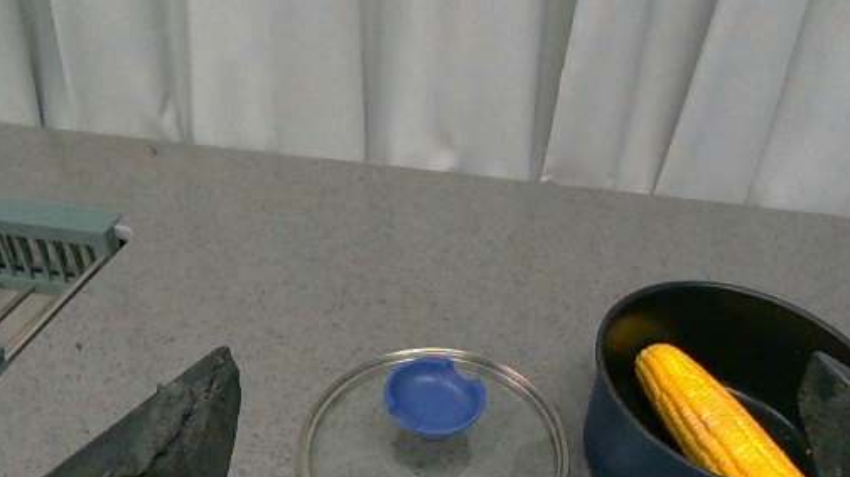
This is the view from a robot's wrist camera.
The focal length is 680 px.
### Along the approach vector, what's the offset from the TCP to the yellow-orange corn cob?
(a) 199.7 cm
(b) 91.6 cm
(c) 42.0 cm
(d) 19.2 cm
d

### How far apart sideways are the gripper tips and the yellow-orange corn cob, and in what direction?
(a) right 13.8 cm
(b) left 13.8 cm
a

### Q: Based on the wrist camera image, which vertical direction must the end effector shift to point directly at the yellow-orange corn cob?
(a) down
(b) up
a

